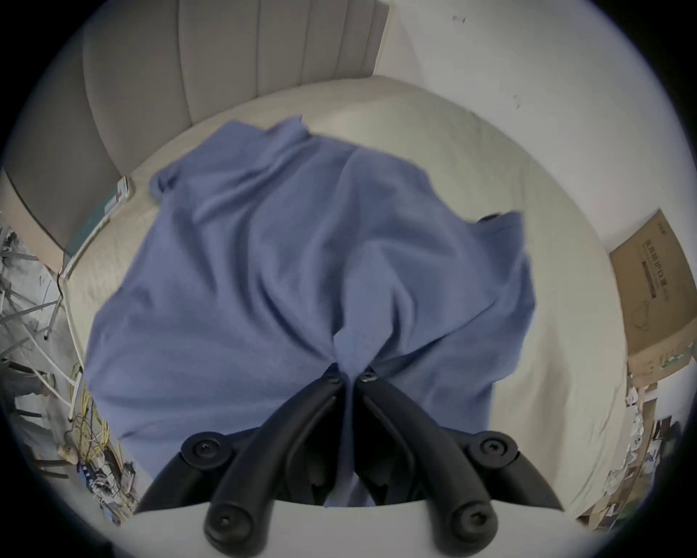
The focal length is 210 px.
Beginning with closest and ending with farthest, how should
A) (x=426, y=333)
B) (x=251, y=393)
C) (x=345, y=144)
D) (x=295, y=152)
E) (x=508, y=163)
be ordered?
(x=251, y=393) → (x=426, y=333) → (x=295, y=152) → (x=345, y=144) → (x=508, y=163)

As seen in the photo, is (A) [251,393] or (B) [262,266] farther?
(B) [262,266]

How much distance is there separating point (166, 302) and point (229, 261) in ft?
0.214

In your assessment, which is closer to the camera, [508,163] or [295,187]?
[295,187]

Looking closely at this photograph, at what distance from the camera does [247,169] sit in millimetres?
180

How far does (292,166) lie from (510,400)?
0.324m

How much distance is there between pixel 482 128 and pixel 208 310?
820 millimetres

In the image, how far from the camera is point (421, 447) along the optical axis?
0.046 meters

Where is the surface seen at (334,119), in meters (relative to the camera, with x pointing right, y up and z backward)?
(-0.023, 0.262, -0.272)

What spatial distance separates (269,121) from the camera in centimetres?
25.0

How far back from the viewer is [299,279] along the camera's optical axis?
140 mm

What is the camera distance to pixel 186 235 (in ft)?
0.469

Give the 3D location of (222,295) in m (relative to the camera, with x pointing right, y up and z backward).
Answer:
(-0.093, -0.012, -0.134)

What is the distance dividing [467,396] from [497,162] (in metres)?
0.472

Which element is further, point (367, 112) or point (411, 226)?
point (367, 112)

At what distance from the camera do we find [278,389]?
0.119 m

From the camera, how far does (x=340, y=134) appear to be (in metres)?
0.248

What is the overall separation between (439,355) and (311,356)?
0.097 meters

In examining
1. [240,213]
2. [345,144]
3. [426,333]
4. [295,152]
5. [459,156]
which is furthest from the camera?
[459,156]

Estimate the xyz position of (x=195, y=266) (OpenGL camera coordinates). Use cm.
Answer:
(-12.2, 1.1, -13.6)

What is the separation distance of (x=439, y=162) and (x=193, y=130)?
0.418m

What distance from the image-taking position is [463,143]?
0.329 metres

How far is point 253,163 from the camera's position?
0.185 meters
